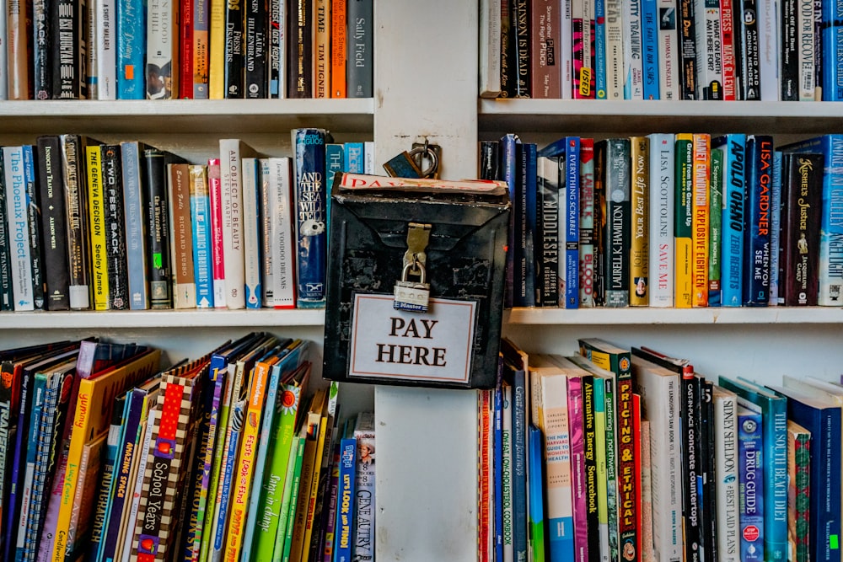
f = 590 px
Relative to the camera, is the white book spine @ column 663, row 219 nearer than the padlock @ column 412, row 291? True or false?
False
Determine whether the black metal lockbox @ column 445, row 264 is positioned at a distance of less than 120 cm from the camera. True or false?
True
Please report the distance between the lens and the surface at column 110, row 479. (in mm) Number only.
813
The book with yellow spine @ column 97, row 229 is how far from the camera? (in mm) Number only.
823
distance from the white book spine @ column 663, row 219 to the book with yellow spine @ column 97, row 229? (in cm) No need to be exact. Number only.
79
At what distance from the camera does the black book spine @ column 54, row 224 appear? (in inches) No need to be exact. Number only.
32
